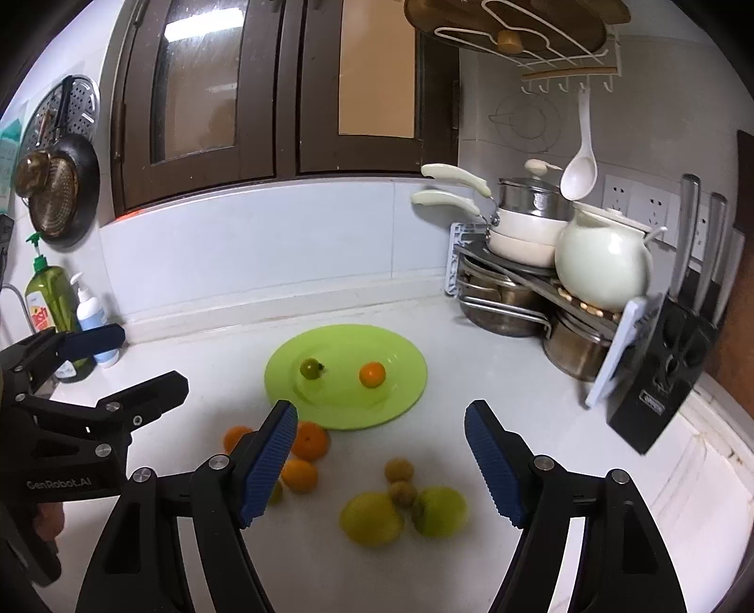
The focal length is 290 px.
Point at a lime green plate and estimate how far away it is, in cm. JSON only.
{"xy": [333, 401], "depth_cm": 35.0}
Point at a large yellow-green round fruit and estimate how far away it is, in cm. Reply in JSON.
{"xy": [370, 520], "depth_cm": 18.3}
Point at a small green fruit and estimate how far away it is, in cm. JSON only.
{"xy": [310, 369], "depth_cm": 37.4}
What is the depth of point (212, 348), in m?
0.44
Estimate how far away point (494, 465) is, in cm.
8.1
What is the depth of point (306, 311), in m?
0.55
